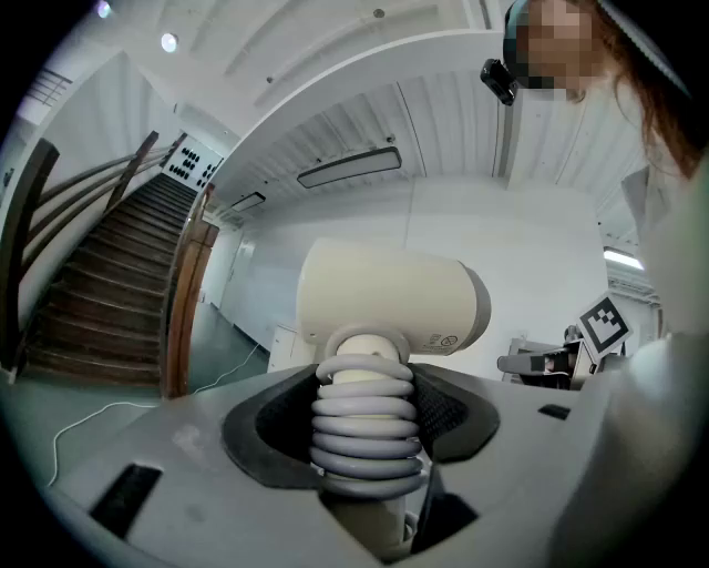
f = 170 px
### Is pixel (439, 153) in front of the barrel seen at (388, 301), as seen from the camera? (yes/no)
No

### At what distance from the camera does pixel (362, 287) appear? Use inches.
3.8 in

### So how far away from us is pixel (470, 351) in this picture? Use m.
1.070 m

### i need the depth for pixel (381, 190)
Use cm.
187.0 cm

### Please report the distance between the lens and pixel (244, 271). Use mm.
3122 mm

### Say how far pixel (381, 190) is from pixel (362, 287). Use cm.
212.0 cm

